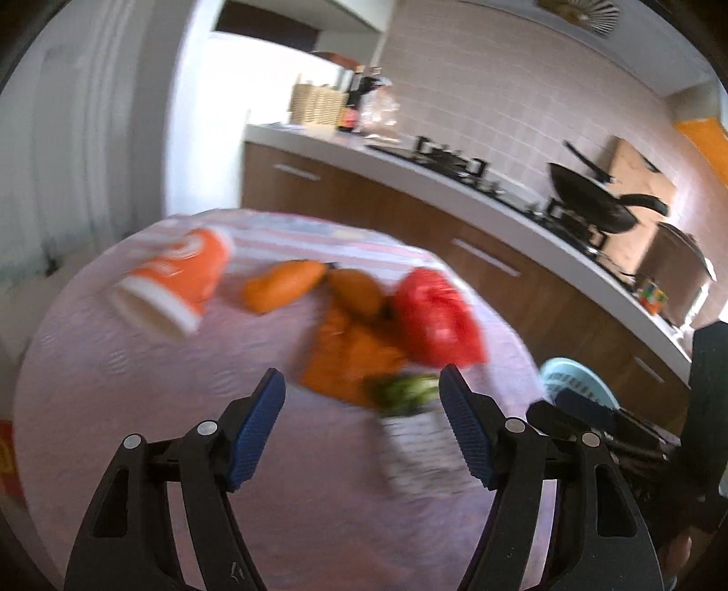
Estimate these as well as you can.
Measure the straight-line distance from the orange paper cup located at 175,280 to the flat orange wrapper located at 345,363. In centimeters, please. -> 15.4 cm
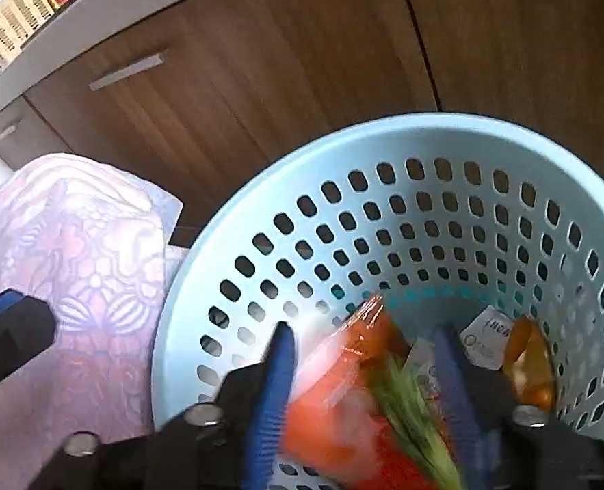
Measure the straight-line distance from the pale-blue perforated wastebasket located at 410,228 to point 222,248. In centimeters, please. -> 14.6 cm
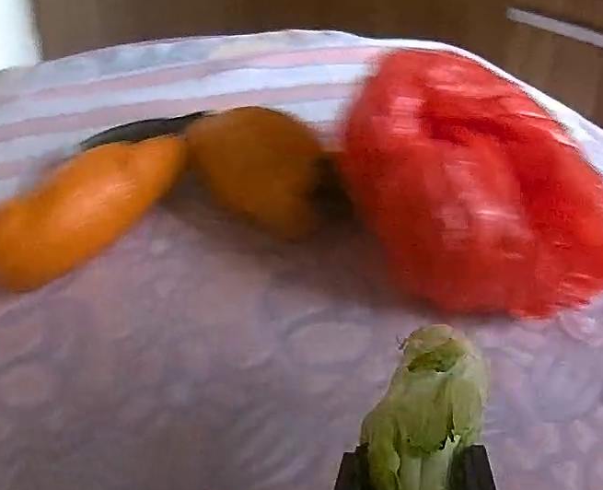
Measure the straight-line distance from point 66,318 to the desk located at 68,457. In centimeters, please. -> 5.3 cm
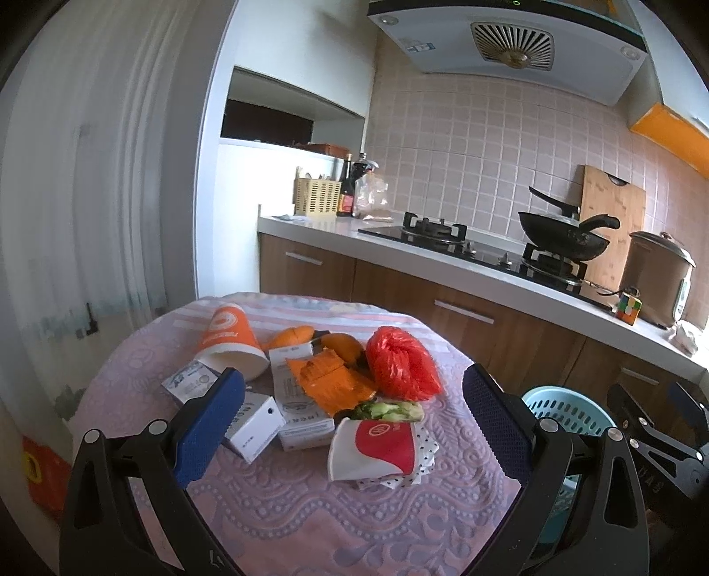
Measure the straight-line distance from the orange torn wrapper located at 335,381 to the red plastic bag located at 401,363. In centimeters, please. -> 8.5 cm
